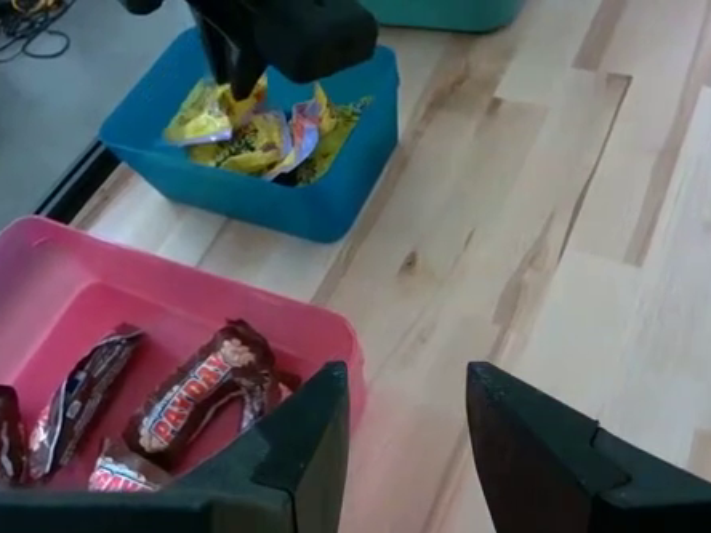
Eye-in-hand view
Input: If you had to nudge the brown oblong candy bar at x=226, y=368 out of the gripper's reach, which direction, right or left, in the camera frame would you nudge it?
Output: Left
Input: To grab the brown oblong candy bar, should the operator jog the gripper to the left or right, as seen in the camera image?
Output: Left
